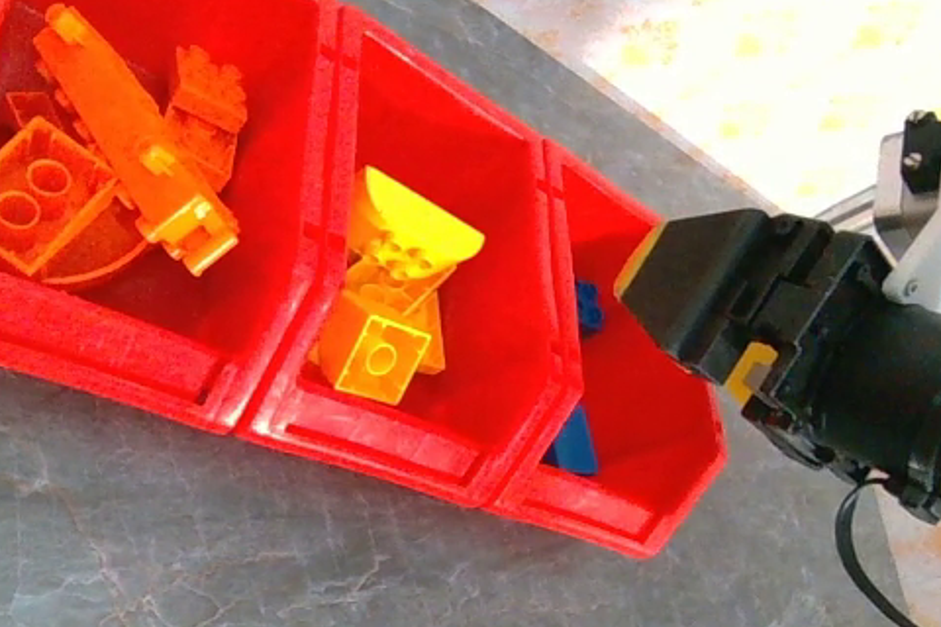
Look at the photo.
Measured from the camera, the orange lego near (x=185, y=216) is 24.5 cm away.
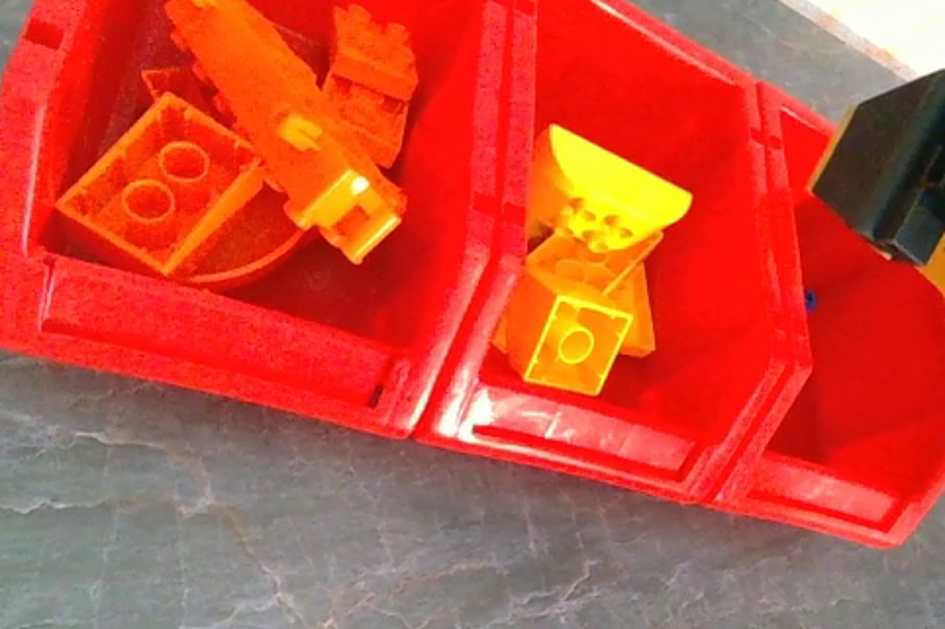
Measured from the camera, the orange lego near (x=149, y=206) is 21.4 cm away.
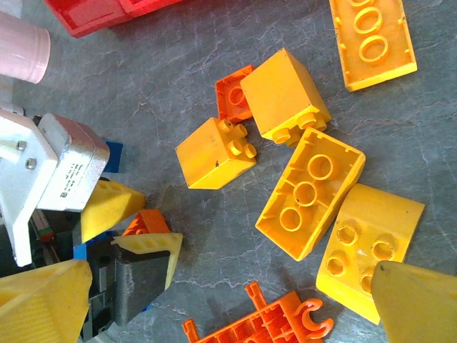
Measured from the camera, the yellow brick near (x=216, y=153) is 17.1 cm away.
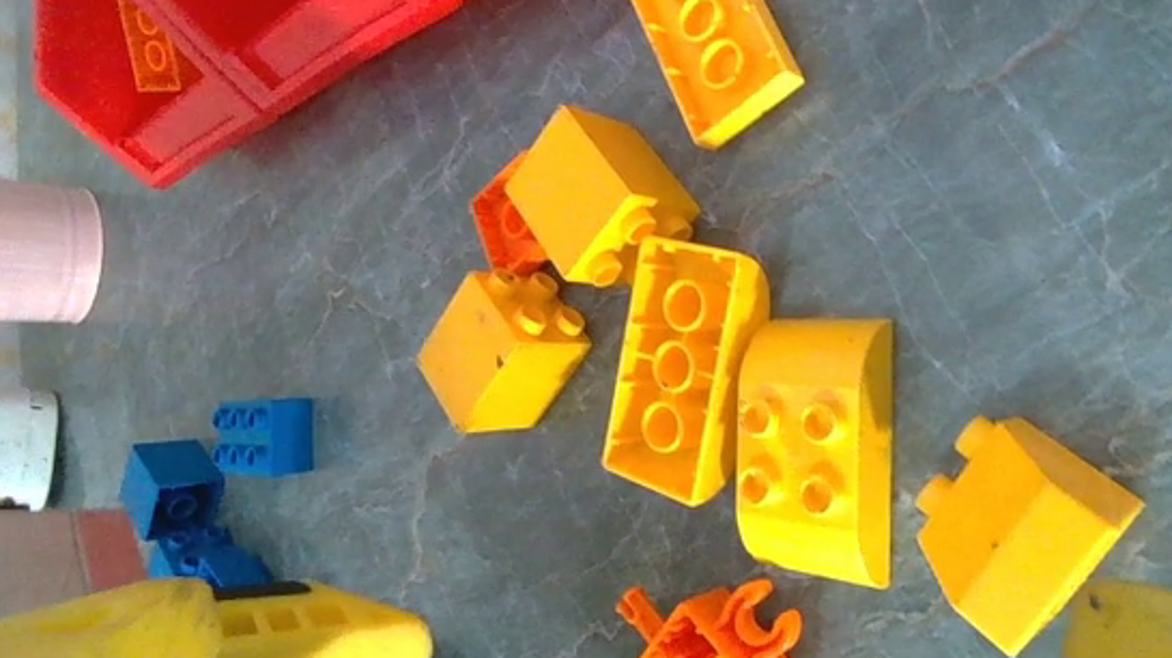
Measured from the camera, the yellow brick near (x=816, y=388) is 19.2 cm away.
